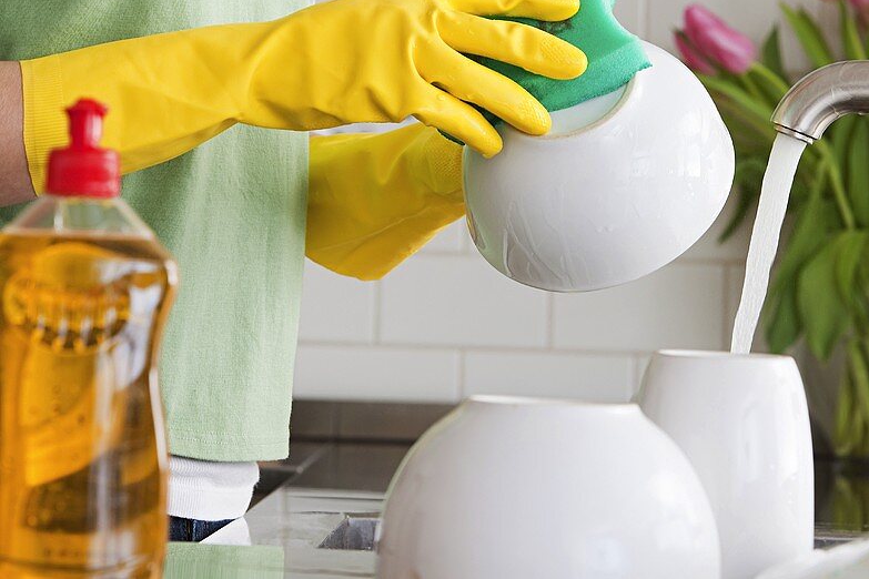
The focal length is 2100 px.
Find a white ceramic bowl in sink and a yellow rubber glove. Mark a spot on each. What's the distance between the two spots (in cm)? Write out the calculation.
White ceramic bowl in sink: pixel (605, 185), depth ≈ 101.9 cm
Yellow rubber glove: pixel (314, 71), depth ≈ 107.7 cm
Offset across the image ≈ 16.0 cm
Depth offset = 107.7 − 101.9 = 5.8 cm
Straight-line distance = √(offset across the image² + depth offset²) = √(16.0² + 5.8²) = 17.0 cm
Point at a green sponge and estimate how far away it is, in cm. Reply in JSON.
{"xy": [593, 41], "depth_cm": 104.1}
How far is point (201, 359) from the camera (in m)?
1.25
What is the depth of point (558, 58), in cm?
102.9
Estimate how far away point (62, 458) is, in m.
0.78
